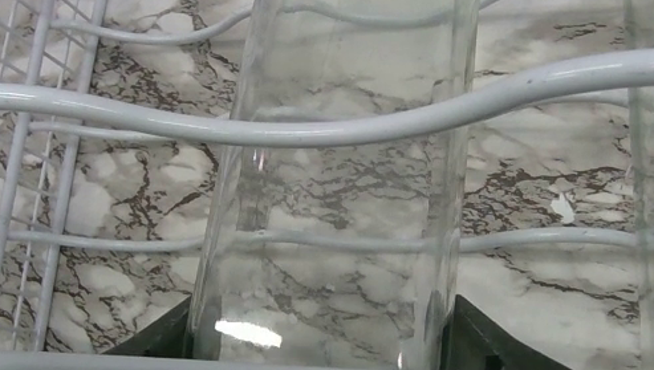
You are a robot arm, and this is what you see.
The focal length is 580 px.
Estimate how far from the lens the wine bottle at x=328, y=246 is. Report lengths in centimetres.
11.1 centimetres
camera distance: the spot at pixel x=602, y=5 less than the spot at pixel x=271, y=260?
no
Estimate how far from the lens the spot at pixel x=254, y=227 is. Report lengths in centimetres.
11.5 centimetres
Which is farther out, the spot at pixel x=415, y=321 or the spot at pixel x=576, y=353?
the spot at pixel x=576, y=353
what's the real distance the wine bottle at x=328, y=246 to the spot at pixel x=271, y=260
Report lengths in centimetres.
1.1 centimetres
